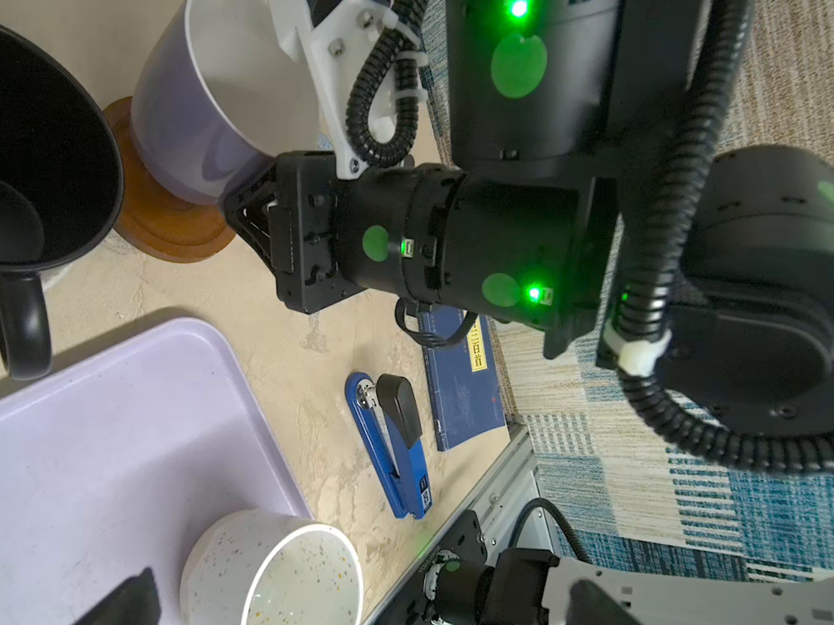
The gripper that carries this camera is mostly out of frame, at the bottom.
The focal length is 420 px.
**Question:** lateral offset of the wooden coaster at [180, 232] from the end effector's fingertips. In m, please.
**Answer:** left 0.129 m

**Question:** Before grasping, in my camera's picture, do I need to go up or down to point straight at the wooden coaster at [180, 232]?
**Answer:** up

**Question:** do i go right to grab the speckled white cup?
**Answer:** no

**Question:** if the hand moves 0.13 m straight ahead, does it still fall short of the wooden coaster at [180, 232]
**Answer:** yes

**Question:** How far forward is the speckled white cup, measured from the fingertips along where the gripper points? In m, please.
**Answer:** about 0.085 m

